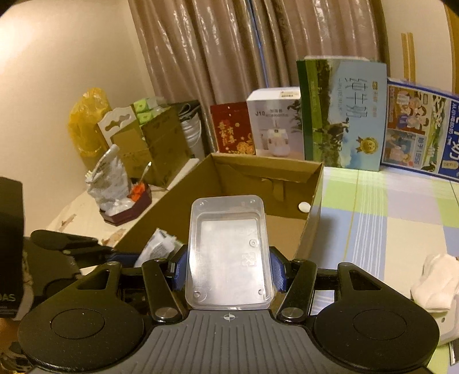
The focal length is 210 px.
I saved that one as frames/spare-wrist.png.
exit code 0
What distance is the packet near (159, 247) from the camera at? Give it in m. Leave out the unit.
0.219

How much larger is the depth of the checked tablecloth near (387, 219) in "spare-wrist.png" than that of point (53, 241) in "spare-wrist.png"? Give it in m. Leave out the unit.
0.184

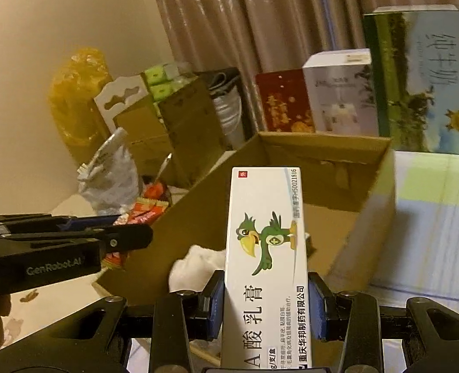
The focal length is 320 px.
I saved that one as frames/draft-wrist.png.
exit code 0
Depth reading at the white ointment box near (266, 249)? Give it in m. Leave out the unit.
0.138

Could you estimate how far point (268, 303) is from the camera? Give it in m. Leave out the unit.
0.123

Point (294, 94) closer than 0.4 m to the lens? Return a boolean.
false

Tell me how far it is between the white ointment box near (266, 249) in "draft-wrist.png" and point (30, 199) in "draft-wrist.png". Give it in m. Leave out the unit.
1.693

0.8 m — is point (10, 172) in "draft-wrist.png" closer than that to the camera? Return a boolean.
false

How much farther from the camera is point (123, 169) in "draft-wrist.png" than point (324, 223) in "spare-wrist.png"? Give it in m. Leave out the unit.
0.843

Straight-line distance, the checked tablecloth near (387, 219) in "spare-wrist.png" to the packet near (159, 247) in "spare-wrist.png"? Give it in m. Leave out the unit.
0.405

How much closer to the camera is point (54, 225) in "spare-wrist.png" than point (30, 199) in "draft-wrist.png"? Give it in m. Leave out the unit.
0.323

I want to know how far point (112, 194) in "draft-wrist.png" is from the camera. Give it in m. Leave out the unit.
1.210

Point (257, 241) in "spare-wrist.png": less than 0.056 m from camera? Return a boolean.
false

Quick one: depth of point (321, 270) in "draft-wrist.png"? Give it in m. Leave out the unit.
0.399

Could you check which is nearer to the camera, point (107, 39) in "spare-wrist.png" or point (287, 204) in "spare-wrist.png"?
point (287, 204) in "spare-wrist.png"

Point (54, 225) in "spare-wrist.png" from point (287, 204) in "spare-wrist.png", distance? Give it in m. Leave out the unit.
1.540

